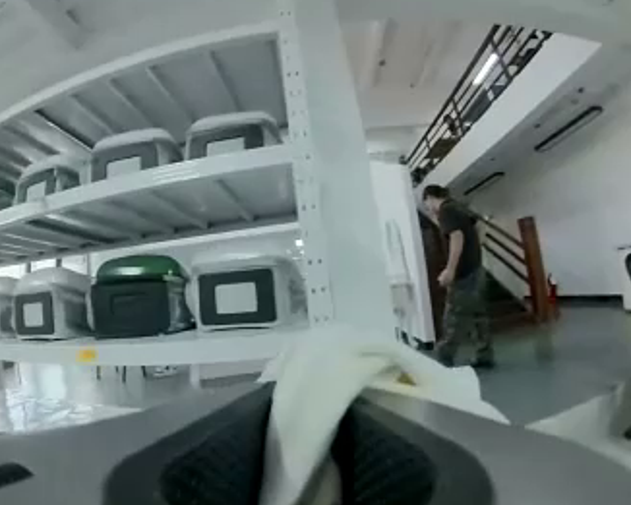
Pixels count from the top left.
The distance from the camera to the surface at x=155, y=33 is 4.4 ft.
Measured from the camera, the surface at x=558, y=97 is 8.0 ft away.
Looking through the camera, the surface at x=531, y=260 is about 10.4 ft away.
